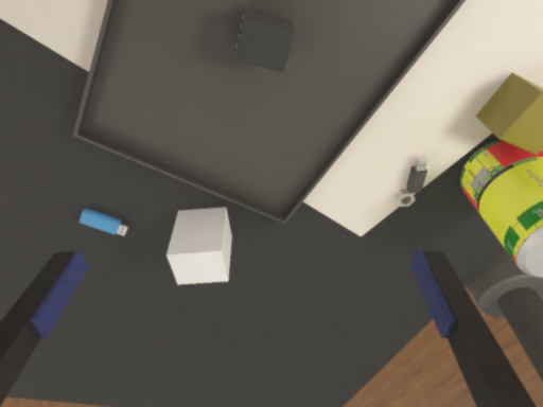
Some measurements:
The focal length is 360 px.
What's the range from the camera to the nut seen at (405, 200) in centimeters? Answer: 36.9 centimeters
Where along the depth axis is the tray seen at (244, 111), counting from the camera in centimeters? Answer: 30.2 centimeters
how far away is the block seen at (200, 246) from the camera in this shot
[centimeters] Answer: 33.3 centimeters
